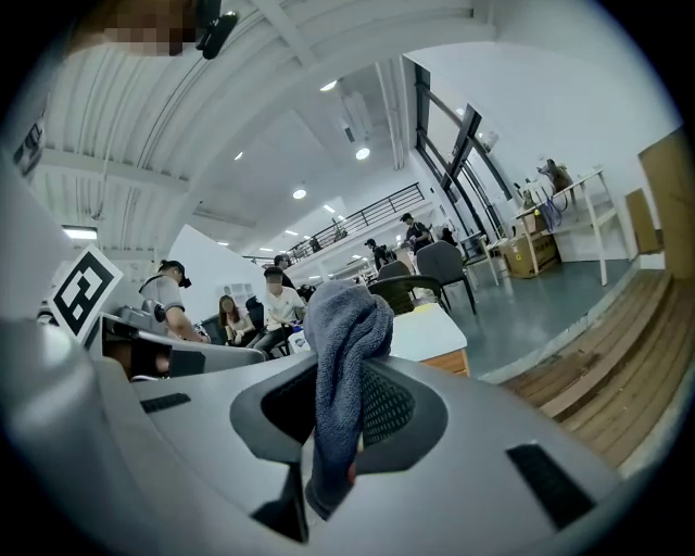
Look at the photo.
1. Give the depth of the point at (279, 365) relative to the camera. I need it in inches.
It's roughly 3.0 in from the lens.
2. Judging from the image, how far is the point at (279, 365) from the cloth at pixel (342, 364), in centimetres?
About 3.5 cm apart.
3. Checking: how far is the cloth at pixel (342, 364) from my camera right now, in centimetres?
8.6 cm or so.
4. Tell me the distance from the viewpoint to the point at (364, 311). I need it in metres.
0.096 m or so.
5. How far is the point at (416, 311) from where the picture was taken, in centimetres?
It's about 72.6 cm away.
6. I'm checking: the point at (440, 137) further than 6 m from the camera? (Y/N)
N
